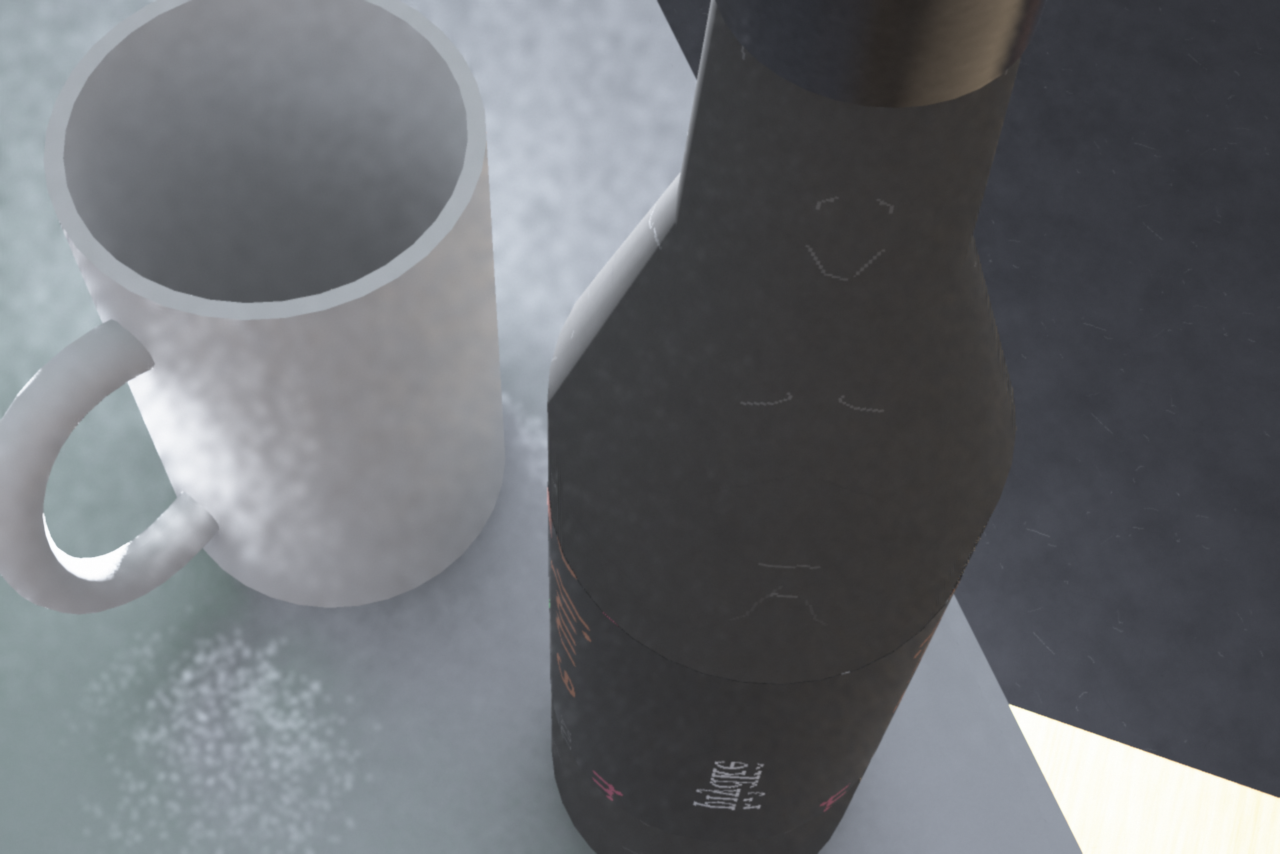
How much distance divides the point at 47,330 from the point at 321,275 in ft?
0.218

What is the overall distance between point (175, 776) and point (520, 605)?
0.075 meters

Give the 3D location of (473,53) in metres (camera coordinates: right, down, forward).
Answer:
(-0.041, -0.091, 0.426)

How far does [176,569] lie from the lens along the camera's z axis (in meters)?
0.330

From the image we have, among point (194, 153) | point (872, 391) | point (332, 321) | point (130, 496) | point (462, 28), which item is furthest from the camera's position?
point (462, 28)

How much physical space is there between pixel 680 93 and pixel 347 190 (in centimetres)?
11.2

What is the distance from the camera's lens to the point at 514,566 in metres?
0.361

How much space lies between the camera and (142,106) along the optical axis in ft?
0.980

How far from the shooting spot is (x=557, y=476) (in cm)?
22.2

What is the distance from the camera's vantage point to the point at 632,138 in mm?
416

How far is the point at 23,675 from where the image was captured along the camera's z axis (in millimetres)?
345

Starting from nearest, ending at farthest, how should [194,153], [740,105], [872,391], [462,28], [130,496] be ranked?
[740,105] < [872,391] < [194,153] < [130,496] < [462,28]

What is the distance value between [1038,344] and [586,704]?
155.8cm

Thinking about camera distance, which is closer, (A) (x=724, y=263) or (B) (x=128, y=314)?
(A) (x=724, y=263)

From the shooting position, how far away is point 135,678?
346 mm

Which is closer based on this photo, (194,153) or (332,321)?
(332,321)

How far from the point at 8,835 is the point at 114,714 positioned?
0.029 m

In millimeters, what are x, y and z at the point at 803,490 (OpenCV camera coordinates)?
(18, 7, 195)

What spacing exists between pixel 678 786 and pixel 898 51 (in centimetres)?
15.6

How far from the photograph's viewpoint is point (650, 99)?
1.384ft

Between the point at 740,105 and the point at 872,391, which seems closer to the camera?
the point at 740,105

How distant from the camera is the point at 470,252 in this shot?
11.11 inches

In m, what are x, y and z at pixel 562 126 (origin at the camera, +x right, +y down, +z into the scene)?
(-0.019, -0.072, 0.417)
